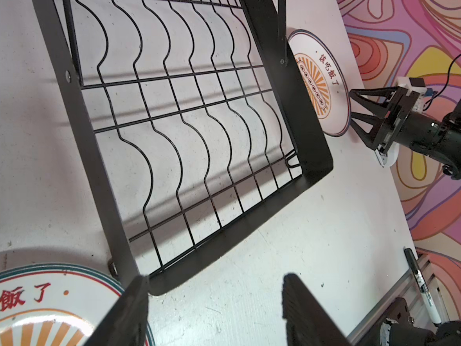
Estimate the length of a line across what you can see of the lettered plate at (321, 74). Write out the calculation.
Real span ≈ 21.5 cm
Opposite edges: (305, 30), (344, 132)
Span in pixels = √((344 - 305)² + (132 - 30)²) = 109 px
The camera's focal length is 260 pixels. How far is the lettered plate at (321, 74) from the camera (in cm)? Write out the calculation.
Distance from the camera = focal length · real span / span in pixels = 260 · 21.5 / 109 = 51.3 cm
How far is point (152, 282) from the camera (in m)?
0.205
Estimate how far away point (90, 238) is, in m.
0.219
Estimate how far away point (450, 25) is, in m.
0.589
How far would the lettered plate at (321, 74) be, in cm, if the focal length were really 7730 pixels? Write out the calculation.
Distance from the camera = focal length · real span / span in pixels = 7730 · 21.5 / 109 = 1524.7 cm
